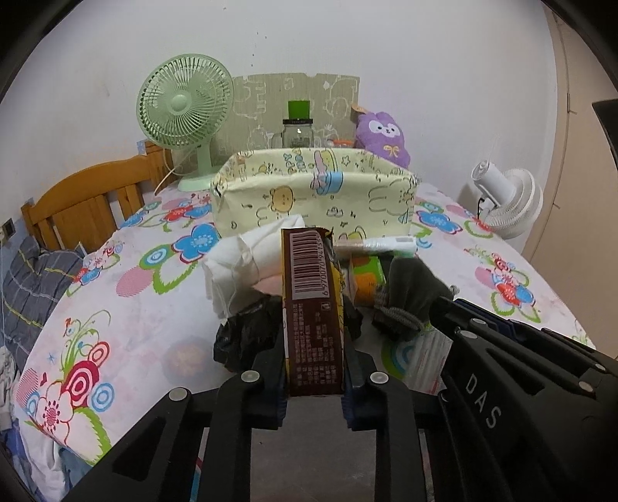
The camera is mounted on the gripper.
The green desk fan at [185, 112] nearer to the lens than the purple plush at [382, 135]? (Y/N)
Y
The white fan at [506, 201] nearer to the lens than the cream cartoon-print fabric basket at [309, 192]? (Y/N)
N
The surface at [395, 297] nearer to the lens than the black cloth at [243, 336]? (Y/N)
N
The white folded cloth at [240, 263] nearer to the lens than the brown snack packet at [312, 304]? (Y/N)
N
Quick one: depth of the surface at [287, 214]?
20.3 centimetres
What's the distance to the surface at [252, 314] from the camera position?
13.3 centimetres
